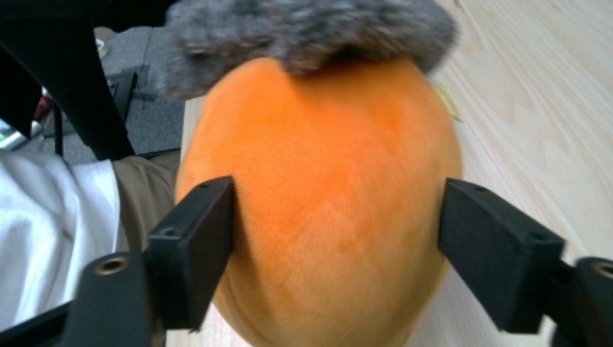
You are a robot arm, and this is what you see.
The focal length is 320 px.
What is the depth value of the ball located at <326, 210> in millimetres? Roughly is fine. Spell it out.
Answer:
Eighty-six millimetres.
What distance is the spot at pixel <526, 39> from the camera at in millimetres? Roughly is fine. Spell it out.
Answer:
Two hundred sixty-nine millimetres.
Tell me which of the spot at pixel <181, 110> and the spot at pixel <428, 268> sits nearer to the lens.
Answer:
The spot at pixel <428, 268>.
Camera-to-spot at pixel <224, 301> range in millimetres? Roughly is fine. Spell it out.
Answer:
Ninety-three millimetres.
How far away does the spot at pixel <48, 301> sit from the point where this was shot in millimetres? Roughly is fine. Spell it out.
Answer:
Two hundred twenty-two millimetres.
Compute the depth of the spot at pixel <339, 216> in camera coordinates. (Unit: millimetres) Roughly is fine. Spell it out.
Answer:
Eighty-four millimetres.
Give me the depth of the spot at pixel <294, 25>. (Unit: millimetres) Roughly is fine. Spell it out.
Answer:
Eighty-eight millimetres.
